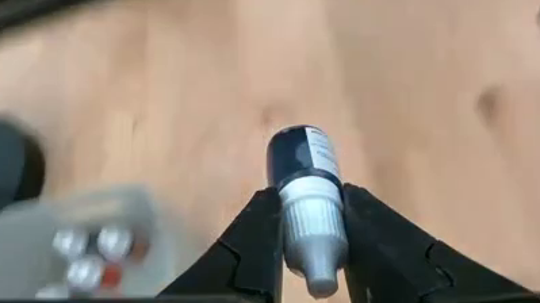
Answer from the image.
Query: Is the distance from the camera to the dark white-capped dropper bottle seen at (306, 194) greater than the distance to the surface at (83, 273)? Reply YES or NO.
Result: NO
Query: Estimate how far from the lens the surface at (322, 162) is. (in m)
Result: 0.105 meters
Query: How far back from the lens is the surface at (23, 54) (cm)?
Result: 51.6 centimeters
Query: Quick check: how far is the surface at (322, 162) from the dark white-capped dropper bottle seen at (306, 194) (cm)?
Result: 1.2 centimeters
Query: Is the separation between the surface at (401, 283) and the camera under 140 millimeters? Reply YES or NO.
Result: YES
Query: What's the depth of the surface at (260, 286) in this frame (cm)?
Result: 6.3 centimeters
